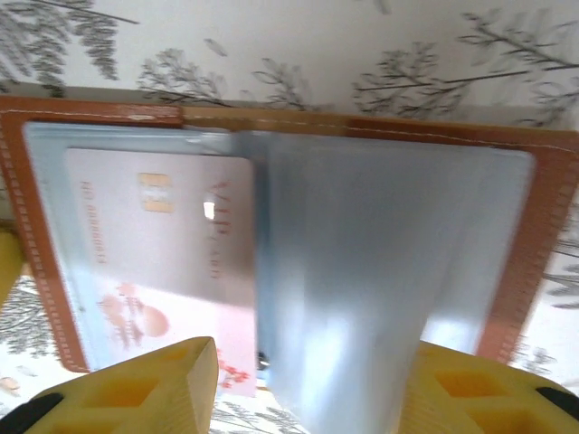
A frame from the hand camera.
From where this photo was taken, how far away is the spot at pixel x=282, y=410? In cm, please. 14.4 cm
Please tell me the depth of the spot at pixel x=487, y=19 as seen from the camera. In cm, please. 8.1 cm
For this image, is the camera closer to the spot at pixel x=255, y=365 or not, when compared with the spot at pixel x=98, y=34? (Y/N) N
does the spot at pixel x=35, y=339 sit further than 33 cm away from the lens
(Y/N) N
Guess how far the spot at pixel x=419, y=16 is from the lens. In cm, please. 8.3 cm
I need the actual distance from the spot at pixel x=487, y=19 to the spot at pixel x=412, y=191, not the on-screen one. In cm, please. 4.3 cm
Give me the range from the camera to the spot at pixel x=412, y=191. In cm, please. 9.5 cm
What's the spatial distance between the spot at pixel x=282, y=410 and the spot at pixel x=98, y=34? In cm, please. 14.6 cm
